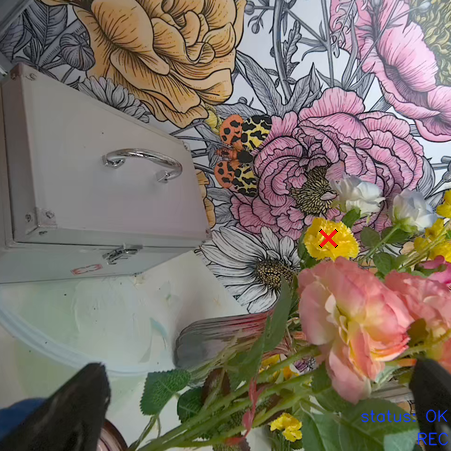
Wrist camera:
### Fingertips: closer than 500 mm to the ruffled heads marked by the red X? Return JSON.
{"value": true}

